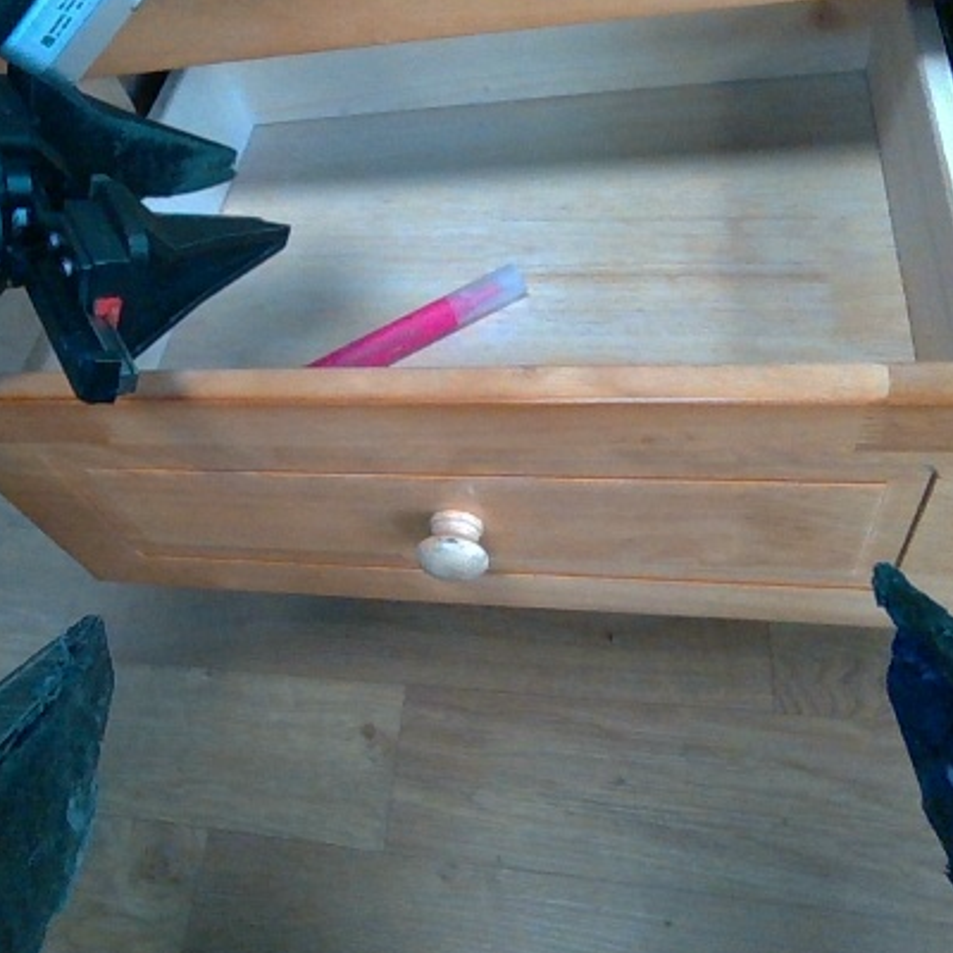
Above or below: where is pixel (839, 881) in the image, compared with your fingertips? below
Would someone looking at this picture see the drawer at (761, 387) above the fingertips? yes
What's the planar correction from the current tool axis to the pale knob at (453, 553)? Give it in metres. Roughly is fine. right 0.01, down 0.12
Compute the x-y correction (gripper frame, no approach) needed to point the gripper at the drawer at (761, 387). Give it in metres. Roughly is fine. right 0.09, down 0.05
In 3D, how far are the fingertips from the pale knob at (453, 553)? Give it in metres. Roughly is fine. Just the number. 0.22
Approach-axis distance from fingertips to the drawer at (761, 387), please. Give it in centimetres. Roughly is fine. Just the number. 15
